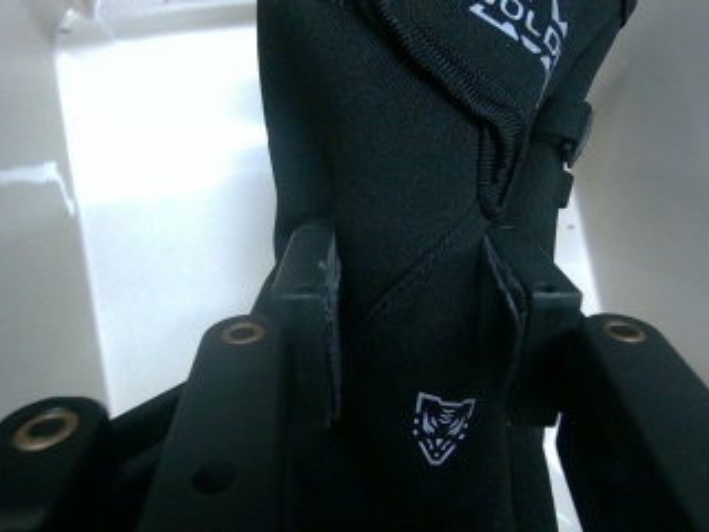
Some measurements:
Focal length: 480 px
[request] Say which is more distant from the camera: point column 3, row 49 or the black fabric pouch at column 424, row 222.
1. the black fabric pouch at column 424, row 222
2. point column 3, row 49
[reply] 2. point column 3, row 49
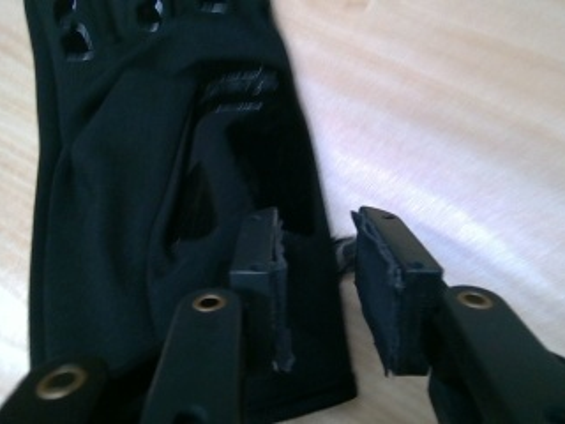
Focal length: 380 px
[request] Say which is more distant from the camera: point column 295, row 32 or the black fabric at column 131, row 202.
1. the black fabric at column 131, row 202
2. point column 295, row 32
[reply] 2. point column 295, row 32
